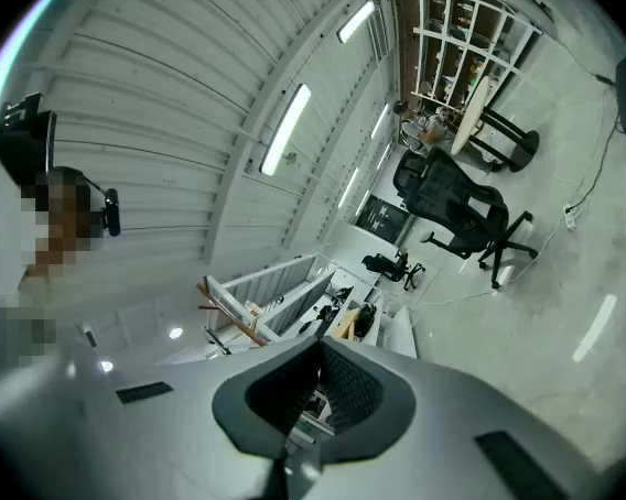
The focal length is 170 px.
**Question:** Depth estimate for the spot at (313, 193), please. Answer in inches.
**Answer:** 126.0

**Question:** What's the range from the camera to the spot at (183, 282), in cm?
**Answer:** 186.8

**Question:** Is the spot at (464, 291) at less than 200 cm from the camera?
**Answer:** yes

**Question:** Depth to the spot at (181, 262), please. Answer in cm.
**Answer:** 174.0

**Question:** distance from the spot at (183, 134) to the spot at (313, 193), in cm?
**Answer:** 238.8

